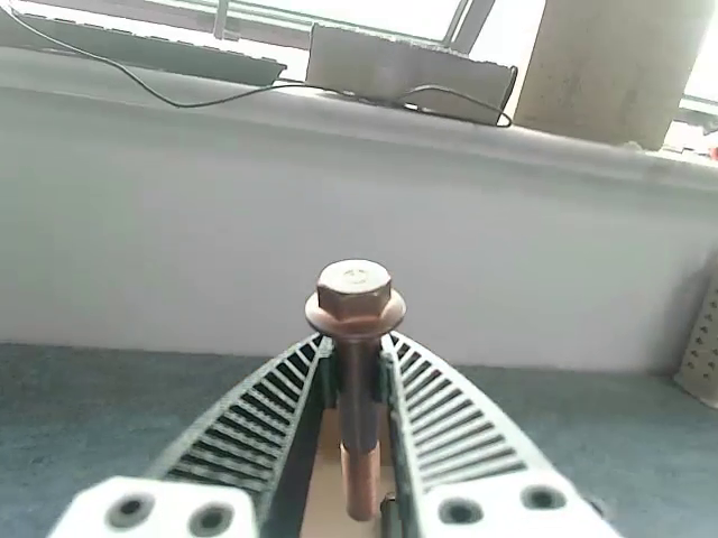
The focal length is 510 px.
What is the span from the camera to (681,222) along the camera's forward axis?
1.982 ft

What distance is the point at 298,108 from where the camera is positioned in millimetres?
446

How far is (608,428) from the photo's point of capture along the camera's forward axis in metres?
0.533

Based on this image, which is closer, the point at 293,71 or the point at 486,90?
the point at 293,71

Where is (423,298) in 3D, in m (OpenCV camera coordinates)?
(0.071, 0.032, 0.562)

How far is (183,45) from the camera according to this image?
398 millimetres

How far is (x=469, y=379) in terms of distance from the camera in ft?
1.893

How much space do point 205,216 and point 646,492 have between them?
468 millimetres

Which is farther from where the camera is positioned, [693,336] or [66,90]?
[693,336]

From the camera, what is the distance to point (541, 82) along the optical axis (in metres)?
0.576

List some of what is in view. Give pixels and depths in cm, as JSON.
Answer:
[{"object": "copper bolt", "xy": [356, 370], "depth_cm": 12.5}]

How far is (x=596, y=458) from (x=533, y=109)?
0.379 metres

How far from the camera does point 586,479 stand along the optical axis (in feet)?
1.473

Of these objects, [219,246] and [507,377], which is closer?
[219,246]

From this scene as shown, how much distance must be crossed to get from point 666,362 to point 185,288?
2.030 ft

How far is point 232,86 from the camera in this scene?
0.417 meters

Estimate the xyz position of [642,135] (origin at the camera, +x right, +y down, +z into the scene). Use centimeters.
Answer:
(34.8, -16.6, 62.6)

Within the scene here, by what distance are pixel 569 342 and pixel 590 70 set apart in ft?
1.059
